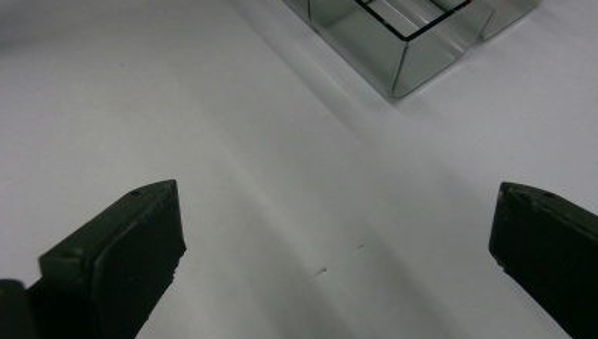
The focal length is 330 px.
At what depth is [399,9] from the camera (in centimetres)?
18.6

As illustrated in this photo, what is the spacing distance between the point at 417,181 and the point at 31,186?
17.7cm

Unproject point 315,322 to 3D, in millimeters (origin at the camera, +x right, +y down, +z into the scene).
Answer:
(6, 58, 125)

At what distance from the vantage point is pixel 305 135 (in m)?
0.16

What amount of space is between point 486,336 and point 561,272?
0.205ft

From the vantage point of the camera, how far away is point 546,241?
7.5cm

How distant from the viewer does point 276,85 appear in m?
0.17

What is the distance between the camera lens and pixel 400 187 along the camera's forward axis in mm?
145

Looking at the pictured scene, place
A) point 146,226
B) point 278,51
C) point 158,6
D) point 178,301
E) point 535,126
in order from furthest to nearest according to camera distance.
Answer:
1. point 158,6
2. point 278,51
3. point 535,126
4. point 178,301
5. point 146,226

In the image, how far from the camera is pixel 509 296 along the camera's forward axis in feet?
0.41

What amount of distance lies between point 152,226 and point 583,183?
170 mm

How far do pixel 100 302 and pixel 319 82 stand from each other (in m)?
0.14

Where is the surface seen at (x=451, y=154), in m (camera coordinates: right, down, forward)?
(0.070, -0.007, 0.150)

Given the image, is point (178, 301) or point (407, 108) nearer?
point (178, 301)

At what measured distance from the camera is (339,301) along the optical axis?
0.13m

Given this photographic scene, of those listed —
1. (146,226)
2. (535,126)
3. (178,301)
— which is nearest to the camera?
(146,226)

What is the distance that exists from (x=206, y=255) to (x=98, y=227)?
80mm

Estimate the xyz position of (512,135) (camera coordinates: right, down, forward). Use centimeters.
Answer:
(9.9, -1.6, 15.2)

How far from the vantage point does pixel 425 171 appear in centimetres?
14.7

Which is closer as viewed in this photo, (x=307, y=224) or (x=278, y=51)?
(x=307, y=224)

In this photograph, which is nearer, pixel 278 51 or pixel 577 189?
pixel 577 189

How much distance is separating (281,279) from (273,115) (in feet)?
0.25

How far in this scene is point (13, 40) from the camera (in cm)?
19.6
